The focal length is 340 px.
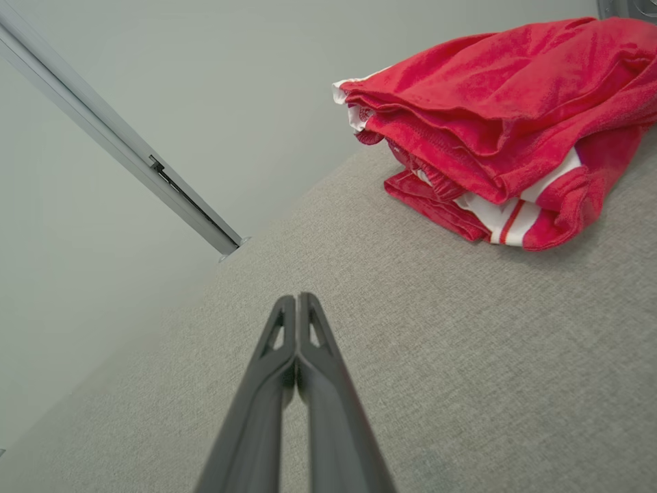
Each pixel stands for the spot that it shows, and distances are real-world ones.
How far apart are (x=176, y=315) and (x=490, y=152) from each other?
378 millimetres

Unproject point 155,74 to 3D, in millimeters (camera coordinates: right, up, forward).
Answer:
(-323, 323, 619)

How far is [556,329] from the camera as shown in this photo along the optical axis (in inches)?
6.49

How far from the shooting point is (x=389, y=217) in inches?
11.33

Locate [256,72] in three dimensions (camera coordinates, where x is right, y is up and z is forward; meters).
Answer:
(-0.141, 0.337, 0.671)

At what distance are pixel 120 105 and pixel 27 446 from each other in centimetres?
60.7

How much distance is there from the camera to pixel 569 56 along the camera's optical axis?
0.675 feet

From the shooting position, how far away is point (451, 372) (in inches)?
6.81

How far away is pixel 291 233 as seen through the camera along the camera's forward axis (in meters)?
0.377

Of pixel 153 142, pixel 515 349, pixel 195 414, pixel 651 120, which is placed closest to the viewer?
pixel 515 349

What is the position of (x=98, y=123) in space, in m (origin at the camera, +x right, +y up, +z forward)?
(-0.446, 0.240, 0.623)

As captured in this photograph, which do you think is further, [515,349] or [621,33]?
[621,33]

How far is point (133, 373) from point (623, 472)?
0.414 m

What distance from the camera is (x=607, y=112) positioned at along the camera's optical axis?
17.7 cm

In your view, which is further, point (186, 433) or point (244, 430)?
point (186, 433)

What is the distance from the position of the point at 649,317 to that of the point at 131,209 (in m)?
0.795

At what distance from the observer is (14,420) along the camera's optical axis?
821mm

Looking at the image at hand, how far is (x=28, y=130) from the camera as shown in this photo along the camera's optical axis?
58.7 centimetres

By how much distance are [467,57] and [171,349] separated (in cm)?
36.9

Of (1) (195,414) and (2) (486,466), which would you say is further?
(1) (195,414)

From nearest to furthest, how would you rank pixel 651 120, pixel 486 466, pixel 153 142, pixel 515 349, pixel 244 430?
1. pixel 244 430
2. pixel 486 466
3. pixel 515 349
4. pixel 651 120
5. pixel 153 142

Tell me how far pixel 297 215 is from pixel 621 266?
0.300m

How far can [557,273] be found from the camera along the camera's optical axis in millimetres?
183
